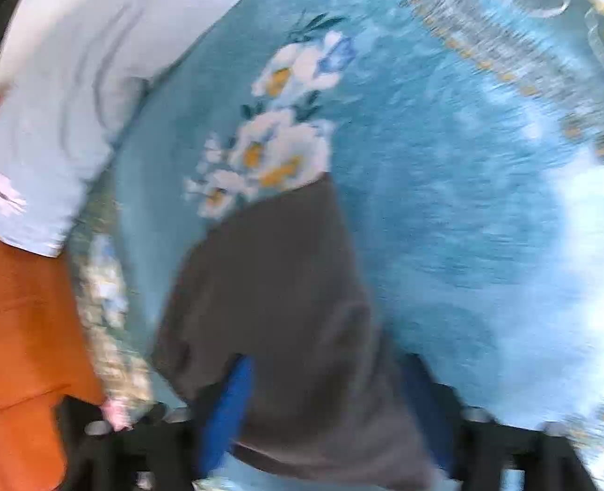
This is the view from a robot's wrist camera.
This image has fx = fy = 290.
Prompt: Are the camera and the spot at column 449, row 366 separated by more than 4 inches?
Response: Yes.

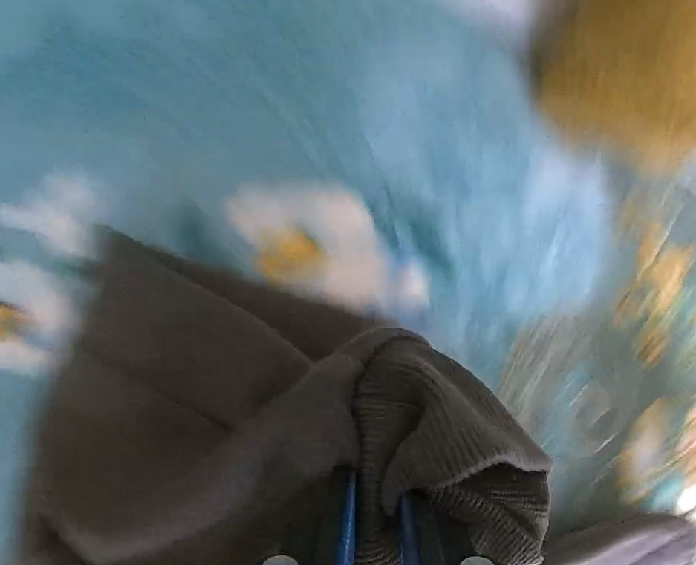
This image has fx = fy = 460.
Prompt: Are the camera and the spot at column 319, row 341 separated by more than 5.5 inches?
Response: Yes.

